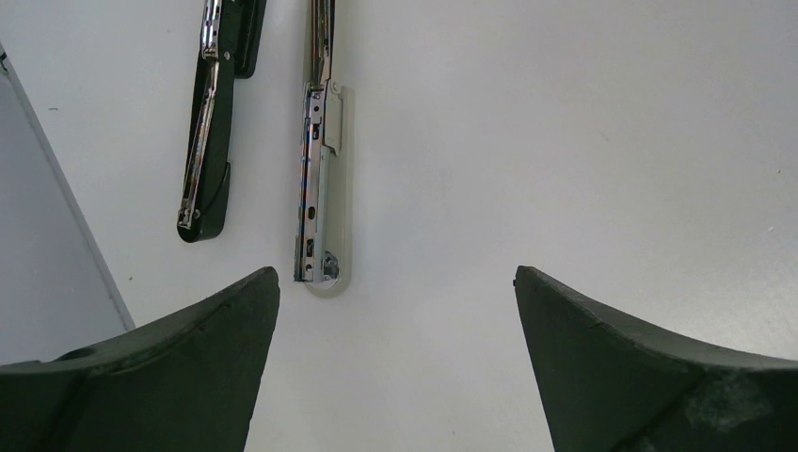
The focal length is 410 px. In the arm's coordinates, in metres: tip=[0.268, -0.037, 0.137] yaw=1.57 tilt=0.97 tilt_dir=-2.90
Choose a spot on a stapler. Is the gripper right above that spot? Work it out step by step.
Stapler: pixel (320, 179)
Spot straight below the gripper: (461, 263)
Offset right in the image ≈ -0.089 m
Offset up in the image ≈ 0.057 m
Image right, in the arm's axes = (cos(yaw), sin(yaw)) = (cos(1.57), sin(1.57)) = (0.001, 1.000)
Image up, in the arm's axes = (-sin(yaw), cos(yaw)) = (-1.000, 0.001)
Move = offset right · image right + offset up · image up = -0.089 · (0.001, 1.000) + 0.057 · (-1.000, 0.001) = (-0.057, -0.089) m
Target = tip + move = (0.268, -0.037) + (-0.057, -0.089) = (0.211, -0.126) m
Length of the move = √((-0.057)² + (-0.089)²) = 0.106 m
Lined up (within 0.02 m)? 0.106 ≥ 0.02, so no
